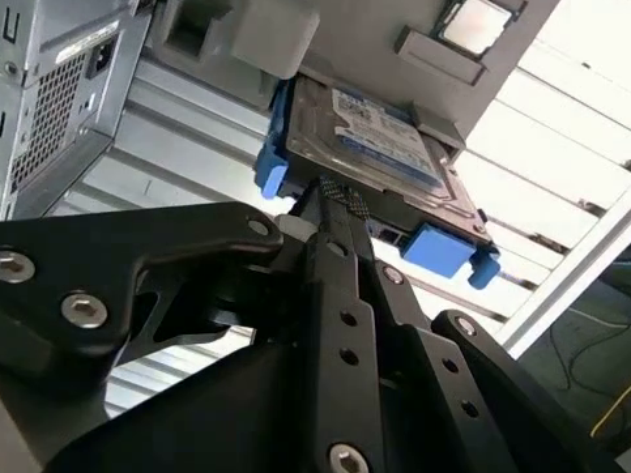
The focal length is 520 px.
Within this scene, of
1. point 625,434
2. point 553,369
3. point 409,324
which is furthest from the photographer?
point 625,434

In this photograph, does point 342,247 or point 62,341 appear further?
point 342,247

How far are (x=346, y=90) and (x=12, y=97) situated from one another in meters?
0.196

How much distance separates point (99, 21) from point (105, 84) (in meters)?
0.116

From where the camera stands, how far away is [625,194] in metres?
0.393

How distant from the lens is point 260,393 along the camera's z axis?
0.256 feet

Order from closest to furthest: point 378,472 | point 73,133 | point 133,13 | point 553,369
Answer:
point 378,472 → point 133,13 → point 73,133 → point 553,369

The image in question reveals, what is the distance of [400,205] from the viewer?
0.729ft

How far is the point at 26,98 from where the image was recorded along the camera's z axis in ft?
0.608

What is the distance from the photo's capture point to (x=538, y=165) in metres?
0.383

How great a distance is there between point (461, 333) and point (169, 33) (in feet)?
0.835

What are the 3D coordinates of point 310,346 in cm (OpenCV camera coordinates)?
(-0.1, 1.8, 8.3)

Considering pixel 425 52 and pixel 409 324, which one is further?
pixel 425 52

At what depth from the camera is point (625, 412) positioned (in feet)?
5.619

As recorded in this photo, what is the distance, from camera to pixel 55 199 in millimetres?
286

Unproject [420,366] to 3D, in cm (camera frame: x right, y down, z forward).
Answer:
(1.9, 2.3, 9.3)

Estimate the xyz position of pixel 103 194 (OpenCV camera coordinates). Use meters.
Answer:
(-0.166, -0.033, 0.400)

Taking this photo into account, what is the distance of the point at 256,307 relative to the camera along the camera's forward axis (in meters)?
0.111

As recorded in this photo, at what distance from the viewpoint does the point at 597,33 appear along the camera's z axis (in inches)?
13.15

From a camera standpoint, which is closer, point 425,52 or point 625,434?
point 425,52

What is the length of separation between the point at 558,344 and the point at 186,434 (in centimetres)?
170.1

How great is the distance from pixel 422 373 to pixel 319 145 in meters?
0.151
